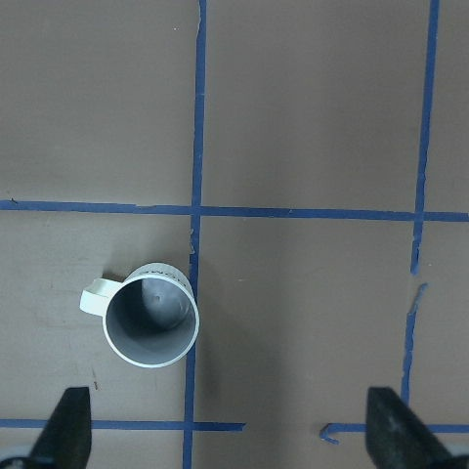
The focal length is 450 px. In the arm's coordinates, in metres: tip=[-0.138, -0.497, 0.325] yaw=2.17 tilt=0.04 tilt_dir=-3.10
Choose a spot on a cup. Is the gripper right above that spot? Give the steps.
Cup: at (149, 312)
Where the gripper would land: (196, 267)
Offset right in the picture ≈ -0.050 m
Offset up in the picture ≈ -0.049 m
Picture right, in the arm's axes = (cos(yaw), sin(yaw)) = (cos(2.17), sin(2.17)) = (-0.564, 0.826)
Picture up, in the arm's axes = (-sin(yaw), cos(yaw)) = (-0.826, -0.564)
Move = offset right × picture right + offset up × picture up = -0.050 × (-0.564, 0.826) + (-0.049) × (-0.826, -0.564) = (0.069, -0.014) m
Goal = tip + move = (-0.138, -0.497) + (0.069, -0.014) = (-0.069, -0.511) m
Distance to move = √(0.069² + (-0.014)²) = 0.070 m
Lined up (within 0.02 m)? 0.070 ≥ 0.02, so no
